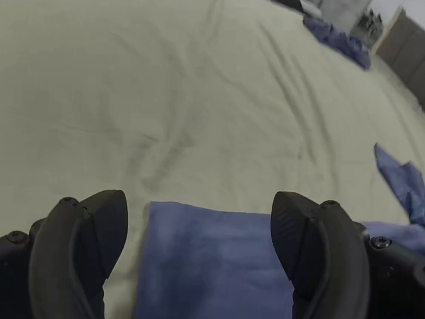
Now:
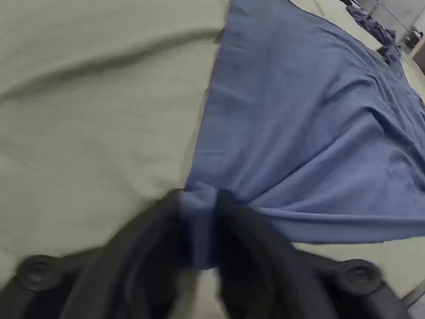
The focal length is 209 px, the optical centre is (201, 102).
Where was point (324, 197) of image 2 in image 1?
out of view
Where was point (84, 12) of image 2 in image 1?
out of view
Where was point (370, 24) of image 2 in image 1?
[336, 40]
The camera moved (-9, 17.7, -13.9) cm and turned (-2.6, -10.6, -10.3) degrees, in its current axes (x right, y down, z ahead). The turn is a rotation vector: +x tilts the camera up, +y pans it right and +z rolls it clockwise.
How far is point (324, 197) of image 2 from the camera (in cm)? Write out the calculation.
In image 1: out of view, so can't triangulate
Estimated depth ≈ 14.3 cm
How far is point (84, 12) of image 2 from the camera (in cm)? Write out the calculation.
In image 1: out of view, so can't triangulate
Estimated depth ≈ 18.8 cm
